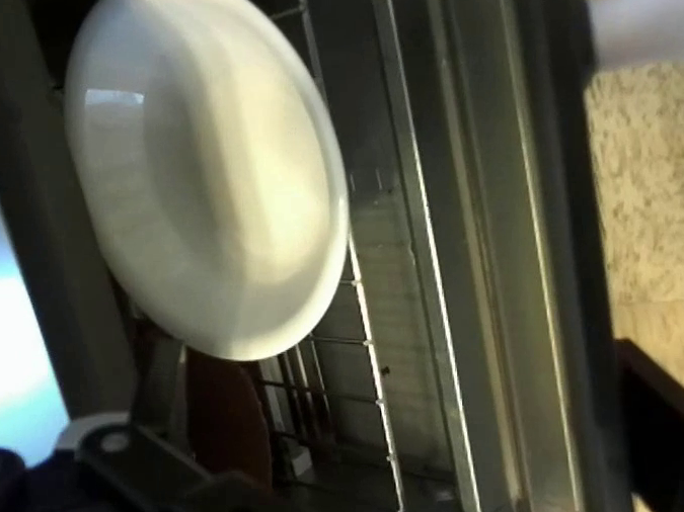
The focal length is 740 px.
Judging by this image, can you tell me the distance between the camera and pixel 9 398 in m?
0.205

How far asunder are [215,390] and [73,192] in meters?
0.147

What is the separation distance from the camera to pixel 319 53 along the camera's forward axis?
31.3 cm

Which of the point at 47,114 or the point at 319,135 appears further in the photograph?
the point at 319,135

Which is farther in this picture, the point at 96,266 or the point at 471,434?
the point at 471,434

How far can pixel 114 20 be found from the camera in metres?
0.252

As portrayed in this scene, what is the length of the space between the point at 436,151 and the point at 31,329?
0.173 metres

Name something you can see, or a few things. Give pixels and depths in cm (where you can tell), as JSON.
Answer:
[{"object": "white bowl", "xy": [207, 165], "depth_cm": 29.2}, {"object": "wire rack", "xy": [373, 352]}]

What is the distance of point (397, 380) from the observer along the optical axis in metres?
0.332

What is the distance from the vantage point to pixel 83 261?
7.61 inches

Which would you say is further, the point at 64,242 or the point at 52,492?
the point at 64,242

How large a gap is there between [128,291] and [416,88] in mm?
139

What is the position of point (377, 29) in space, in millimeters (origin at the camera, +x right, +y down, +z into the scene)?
(12, -84, 283)

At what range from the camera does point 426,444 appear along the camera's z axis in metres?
0.329

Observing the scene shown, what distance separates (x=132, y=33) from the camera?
0.256 metres

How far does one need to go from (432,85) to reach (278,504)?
8.94 inches

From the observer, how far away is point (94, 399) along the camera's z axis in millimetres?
193

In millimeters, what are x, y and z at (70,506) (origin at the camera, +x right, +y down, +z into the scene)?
(-40, 38, 106)
